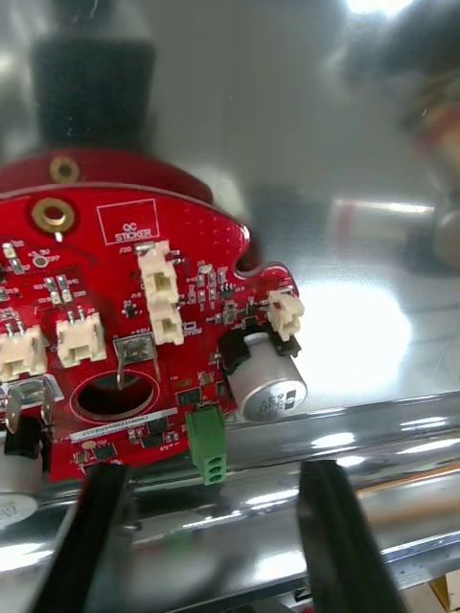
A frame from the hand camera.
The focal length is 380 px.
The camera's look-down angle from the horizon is 53°.
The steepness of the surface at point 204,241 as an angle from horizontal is 9°.
